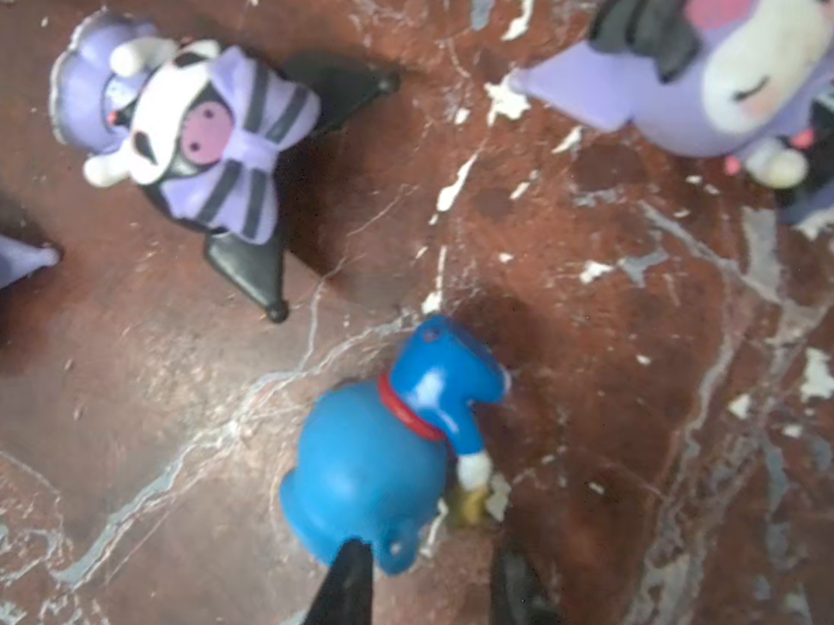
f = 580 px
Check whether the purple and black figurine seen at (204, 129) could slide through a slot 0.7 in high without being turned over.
No.

